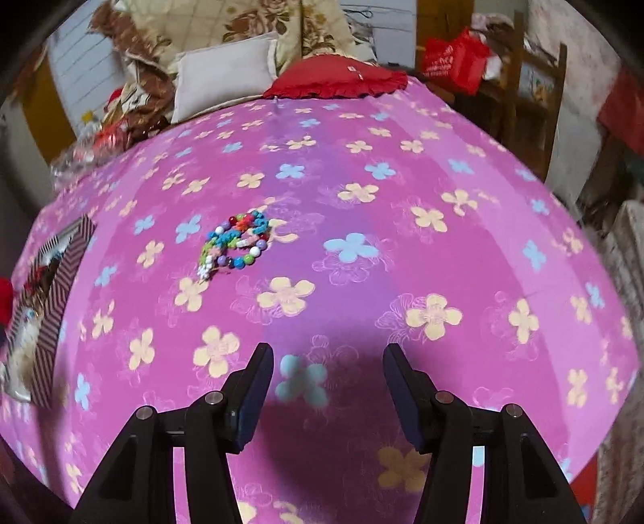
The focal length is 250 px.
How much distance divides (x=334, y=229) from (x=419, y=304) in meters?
0.105

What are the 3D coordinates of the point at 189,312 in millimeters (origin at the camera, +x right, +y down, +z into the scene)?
(-119, 23, 195)

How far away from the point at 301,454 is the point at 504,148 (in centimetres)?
56.1

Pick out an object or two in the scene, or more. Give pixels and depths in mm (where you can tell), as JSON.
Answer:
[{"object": "colourful beaded bracelet", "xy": [236, 241]}, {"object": "flowered quilt", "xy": [262, 20]}, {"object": "red cushion", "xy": [338, 81], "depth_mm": 460}, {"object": "red bag", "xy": [452, 58]}, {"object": "white pillow", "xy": [226, 68]}, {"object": "wooden chair", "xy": [535, 84]}]

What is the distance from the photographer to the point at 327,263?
21.1cm

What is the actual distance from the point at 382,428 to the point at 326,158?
31.6cm

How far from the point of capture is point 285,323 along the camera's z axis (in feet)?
0.604

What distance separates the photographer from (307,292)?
0.646ft

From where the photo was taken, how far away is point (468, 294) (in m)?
0.184

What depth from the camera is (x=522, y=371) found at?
0.471ft

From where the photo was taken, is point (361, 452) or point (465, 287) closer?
point (361, 452)

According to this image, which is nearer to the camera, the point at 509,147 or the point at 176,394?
the point at 176,394

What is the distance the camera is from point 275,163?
0.309m

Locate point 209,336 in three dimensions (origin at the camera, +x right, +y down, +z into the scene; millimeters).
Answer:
(-92, 41, 182)

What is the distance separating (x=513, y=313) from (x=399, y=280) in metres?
0.111

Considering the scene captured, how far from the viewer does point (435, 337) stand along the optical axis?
16.9 cm

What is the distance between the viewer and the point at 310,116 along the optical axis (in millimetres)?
408

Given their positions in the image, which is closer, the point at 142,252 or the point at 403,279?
the point at 403,279
